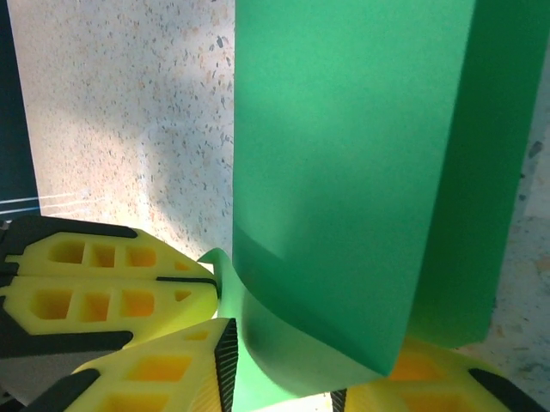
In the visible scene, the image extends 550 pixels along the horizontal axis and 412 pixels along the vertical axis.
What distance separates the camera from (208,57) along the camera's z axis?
13.7cm

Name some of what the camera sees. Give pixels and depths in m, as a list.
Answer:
- paper (344, 154): 0.076 m

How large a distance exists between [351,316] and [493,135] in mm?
48

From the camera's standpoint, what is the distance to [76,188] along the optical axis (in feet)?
1.127

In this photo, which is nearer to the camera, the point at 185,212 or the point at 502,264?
the point at 502,264

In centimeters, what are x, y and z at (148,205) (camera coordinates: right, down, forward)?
(-7.9, -0.2, 20.8)

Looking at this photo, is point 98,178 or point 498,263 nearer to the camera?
point 498,263

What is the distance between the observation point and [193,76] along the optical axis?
0.484 ft

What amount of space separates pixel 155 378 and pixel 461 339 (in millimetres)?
70

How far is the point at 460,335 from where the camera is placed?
0.259 ft

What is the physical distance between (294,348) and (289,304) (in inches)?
0.47

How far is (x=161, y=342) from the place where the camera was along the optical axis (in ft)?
0.240

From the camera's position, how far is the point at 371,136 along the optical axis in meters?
0.069

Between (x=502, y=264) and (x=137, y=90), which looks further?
(x=137, y=90)

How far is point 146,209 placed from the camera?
0.694ft

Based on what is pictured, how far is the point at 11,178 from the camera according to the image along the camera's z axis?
1.896ft

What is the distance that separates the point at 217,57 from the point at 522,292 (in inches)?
4.90

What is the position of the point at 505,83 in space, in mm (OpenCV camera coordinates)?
(40, -22, 59)
